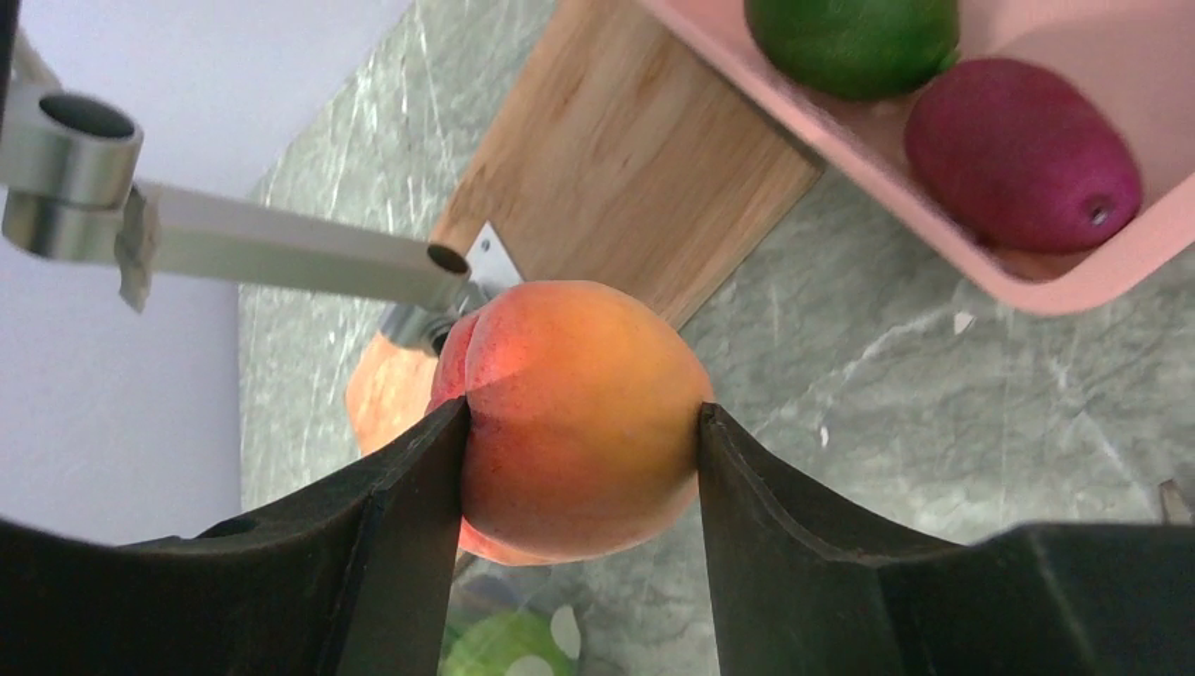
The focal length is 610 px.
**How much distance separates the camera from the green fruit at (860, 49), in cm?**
22 cm

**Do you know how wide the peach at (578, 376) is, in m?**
0.06 m

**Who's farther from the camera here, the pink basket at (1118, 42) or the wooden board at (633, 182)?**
The wooden board

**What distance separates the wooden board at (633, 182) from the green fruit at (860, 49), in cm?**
14 cm

